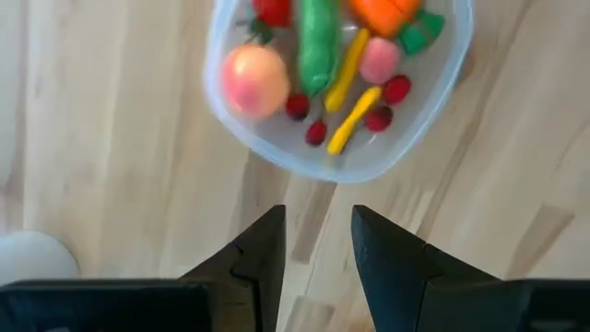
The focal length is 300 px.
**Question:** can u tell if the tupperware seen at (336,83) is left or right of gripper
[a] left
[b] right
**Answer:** [b]

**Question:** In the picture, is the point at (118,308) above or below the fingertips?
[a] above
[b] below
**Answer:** [b]

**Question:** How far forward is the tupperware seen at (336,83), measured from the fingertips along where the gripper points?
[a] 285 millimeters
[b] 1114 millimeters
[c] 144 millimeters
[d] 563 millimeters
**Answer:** [c]

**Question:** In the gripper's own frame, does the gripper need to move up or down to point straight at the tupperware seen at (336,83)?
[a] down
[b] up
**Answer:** [b]

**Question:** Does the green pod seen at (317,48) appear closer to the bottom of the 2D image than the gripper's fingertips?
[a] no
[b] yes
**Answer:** [a]

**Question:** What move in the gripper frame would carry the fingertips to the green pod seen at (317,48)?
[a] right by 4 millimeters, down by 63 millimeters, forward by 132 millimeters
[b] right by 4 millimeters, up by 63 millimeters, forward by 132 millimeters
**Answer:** [b]

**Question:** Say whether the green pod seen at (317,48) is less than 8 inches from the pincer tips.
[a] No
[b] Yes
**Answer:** [b]

